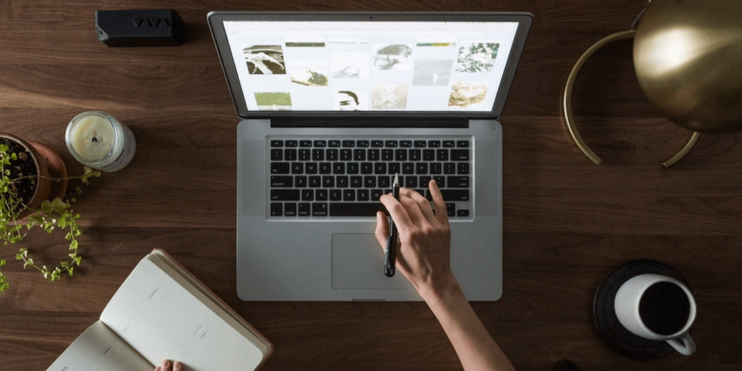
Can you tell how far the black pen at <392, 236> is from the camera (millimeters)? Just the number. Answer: 678
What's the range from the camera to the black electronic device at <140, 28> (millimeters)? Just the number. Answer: 744
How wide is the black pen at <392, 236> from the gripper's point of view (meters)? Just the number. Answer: 0.01
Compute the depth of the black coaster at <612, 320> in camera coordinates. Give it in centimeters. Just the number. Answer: 72
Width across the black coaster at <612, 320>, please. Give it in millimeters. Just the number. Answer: 130
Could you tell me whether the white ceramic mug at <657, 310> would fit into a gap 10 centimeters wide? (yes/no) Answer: yes
